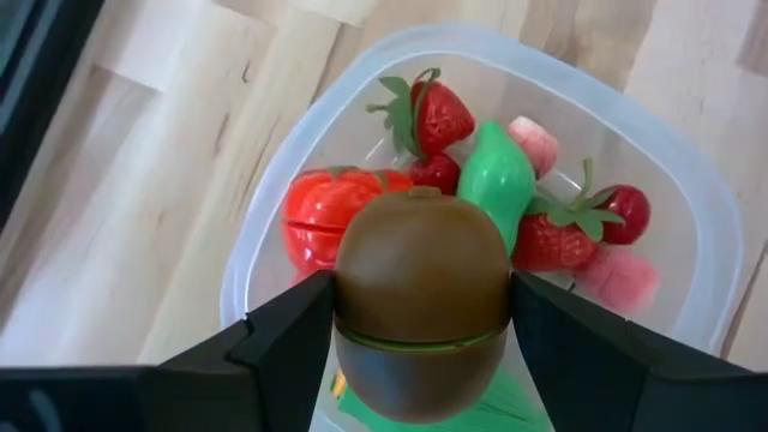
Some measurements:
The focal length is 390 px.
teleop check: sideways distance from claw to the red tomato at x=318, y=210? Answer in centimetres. left by 3.6 cm
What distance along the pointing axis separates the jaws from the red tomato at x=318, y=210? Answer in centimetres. 4.2 cm
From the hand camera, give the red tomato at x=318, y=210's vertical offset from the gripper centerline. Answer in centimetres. up by 0.9 cm
